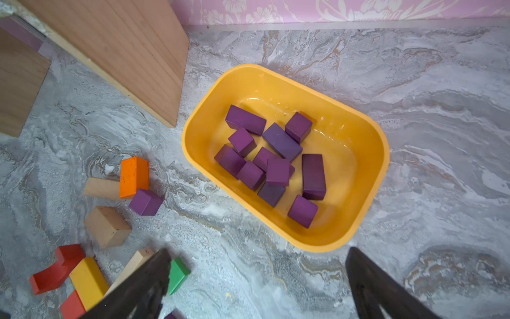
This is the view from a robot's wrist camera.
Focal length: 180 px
<question>If I poke the yellow-orange storage bin at x=346, y=136 on its left side, will it slide toward the centre of the photo?</question>
<answer>no</answer>
<question>If this photo were turned upside down, which would then appear higher in it: the purple brick at x=279, y=140 or the tan block at x=107, y=226?</question>
<answer>the tan block</answer>
<question>For an arm entering from the right edge of the camera's view, which of the purple brick at x=279, y=140 or the tan block at x=107, y=226 is first in line?</question>
<answer>the purple brick</answer>
<question>If this photo were flipped left-to-right, on which side would the tan block at x=107, y=226 appear, left or right?</question>
<answer>right</answer>
